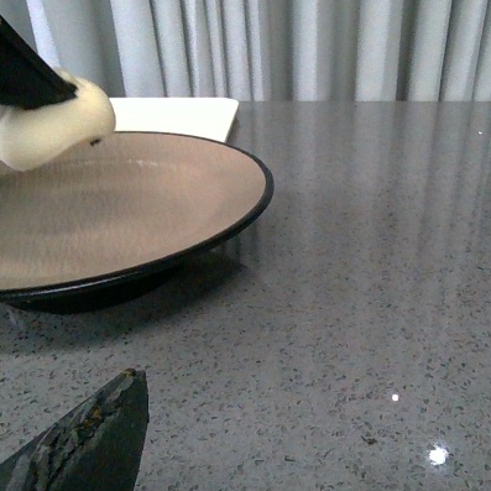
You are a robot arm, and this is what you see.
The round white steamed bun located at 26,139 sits 26.2 centimeters from the gripper's fingertips.
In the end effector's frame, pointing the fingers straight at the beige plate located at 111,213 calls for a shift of 13.1 centimeters to the left and 5.8 centimeters down.
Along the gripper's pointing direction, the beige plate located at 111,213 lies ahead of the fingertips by 22.5 centimeters.
